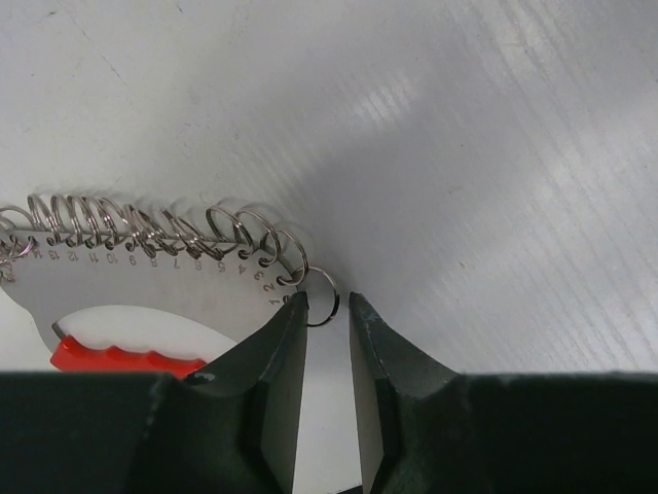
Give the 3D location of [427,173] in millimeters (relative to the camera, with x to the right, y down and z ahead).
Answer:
(30, -25, 126)

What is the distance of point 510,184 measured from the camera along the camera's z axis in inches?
4.77

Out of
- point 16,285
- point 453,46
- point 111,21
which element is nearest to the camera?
point 453,46

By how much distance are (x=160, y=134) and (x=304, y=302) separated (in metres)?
0.078

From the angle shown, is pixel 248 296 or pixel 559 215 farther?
pixel 248 296

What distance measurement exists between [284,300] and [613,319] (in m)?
0.113

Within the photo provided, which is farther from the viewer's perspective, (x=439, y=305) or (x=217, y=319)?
(x=217, y=319)

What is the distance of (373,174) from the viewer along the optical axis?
130mm

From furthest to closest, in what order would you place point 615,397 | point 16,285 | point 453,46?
point 16,285
point 453,46
point 615,397

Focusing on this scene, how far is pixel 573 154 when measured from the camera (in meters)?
0.114

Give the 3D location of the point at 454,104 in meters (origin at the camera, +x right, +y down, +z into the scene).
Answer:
(0.036, -0.043, 0.116)

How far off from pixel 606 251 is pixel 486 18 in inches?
3.02

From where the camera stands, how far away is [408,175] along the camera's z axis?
5.02 inches

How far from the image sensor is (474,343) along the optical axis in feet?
0.476

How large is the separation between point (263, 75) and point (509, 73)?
0.072 metres

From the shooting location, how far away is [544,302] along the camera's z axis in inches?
5.22

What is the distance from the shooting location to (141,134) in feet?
0.474

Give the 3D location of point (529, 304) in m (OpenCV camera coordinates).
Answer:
(0.066, 0.017, 0.134)

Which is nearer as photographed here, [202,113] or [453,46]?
[453,46]

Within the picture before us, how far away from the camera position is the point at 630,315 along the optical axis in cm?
12.8

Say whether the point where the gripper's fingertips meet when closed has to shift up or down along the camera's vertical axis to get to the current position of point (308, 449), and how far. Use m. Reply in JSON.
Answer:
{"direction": "down", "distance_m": 0.074}

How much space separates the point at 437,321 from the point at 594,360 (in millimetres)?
54

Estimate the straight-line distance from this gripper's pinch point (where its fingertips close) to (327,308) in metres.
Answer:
0.006

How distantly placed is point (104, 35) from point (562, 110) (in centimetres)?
14.6

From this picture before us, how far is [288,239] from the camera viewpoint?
147 millimetres

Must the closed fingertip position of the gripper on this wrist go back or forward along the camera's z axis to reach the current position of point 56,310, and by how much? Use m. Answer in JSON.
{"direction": "forward", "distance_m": 0.043}

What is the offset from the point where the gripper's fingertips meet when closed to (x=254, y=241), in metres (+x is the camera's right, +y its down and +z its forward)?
(-0.027, -0.022, 0.001)
